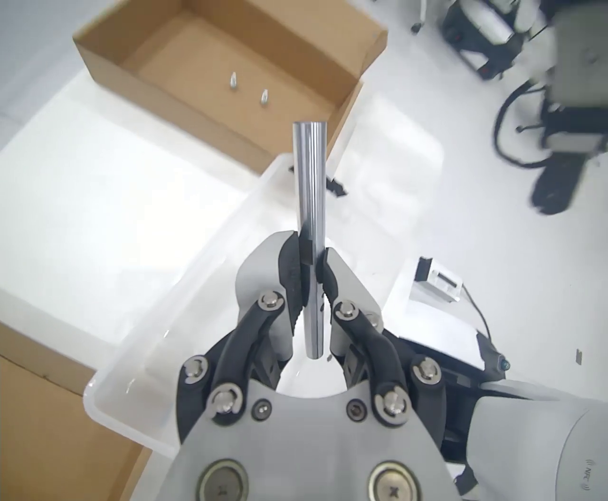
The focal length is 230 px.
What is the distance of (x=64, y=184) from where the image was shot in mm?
258

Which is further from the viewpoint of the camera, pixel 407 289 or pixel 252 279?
pixel 407 289

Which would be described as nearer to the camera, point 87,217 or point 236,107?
point 87,217

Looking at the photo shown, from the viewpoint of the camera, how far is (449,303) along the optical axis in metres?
1.151

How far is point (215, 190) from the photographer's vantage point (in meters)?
0.319

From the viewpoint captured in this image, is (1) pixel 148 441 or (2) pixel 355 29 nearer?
(1) pixel 148 441

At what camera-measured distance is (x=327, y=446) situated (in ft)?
0.166

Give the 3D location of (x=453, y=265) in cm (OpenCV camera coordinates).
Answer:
(88.2, 8.2, 129.7)

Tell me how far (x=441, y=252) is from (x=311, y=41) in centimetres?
128.7

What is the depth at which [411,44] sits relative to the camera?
5.232 ft

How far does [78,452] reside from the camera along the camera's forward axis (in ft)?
0.719

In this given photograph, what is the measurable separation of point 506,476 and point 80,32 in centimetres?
83.2

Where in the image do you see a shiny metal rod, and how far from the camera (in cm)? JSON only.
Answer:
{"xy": [307, 181], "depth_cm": 11.7}

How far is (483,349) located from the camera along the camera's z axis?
0.740 m

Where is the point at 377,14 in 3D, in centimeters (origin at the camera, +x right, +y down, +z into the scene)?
(55.4, -173.1, 153.1)

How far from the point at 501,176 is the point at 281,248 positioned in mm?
2192

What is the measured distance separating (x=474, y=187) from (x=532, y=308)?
3.019 ft

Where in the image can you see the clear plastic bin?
[156,327]

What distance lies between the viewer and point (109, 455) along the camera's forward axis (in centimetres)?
22.8
